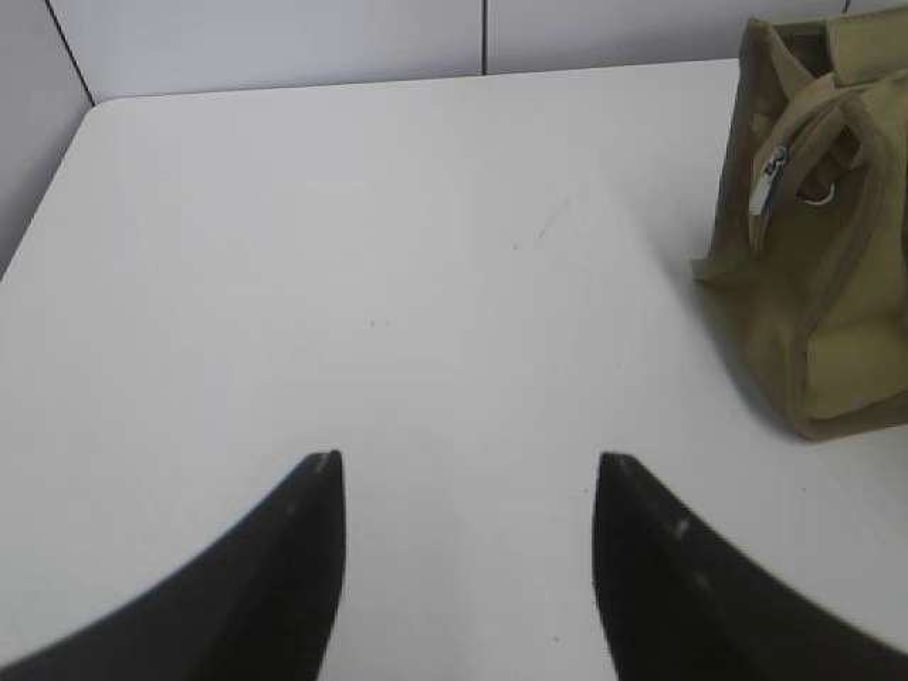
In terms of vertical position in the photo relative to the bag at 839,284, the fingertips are further down.
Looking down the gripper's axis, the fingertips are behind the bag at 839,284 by 22.1 cm.
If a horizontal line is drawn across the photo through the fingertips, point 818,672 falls below it.
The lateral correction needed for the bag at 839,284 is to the right.
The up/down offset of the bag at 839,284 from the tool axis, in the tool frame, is 3.4 cm down.
